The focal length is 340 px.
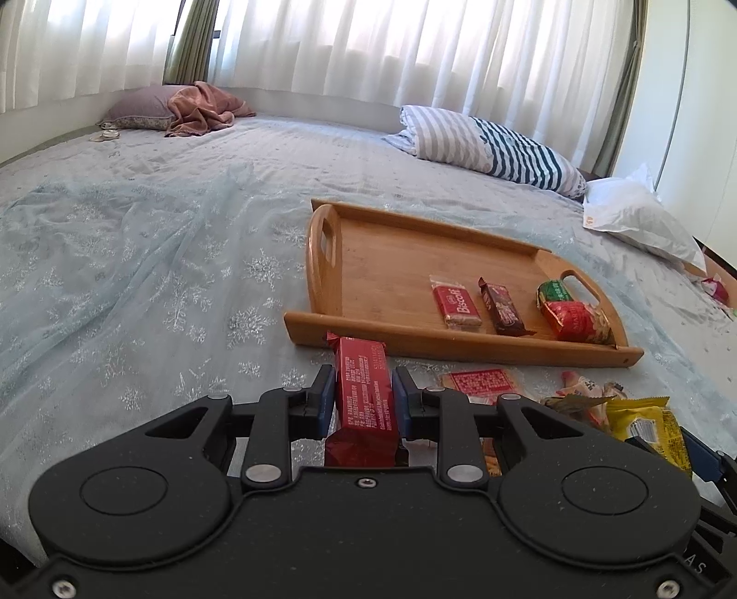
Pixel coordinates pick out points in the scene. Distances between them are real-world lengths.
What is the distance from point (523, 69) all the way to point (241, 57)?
1.447 m

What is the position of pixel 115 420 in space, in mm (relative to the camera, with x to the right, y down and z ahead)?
(-141, 73, 145)

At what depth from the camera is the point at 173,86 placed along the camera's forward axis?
1004mm

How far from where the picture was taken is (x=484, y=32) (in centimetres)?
127.8

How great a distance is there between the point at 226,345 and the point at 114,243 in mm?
189

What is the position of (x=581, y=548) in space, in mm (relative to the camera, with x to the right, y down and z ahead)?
(33, 40, 34)

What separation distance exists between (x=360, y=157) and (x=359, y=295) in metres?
0.715

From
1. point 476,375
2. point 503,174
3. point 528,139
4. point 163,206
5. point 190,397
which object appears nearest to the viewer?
point 190,397

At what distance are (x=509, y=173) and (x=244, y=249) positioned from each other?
1.227m

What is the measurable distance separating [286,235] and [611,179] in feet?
5.156

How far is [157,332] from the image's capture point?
0.684 ft

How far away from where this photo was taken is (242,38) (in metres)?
1.276

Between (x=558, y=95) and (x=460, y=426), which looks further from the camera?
(x=558, y=95)

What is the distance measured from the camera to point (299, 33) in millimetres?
1310

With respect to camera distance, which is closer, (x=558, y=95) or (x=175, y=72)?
(x=175, y=72)

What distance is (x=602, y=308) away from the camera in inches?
13.93

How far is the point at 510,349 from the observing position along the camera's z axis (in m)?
0.259

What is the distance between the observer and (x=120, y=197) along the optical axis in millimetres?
354

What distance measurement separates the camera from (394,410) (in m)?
0.126

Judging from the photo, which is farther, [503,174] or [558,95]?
[558,95]

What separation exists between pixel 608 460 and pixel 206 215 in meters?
0.401

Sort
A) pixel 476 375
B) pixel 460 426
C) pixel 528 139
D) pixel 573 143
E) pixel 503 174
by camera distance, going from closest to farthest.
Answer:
pixel 460 426
pixel 476 375
pixel 503 174
pixel 528 139
pixel 573 143

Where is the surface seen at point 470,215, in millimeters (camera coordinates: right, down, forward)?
(189, -136, 596)
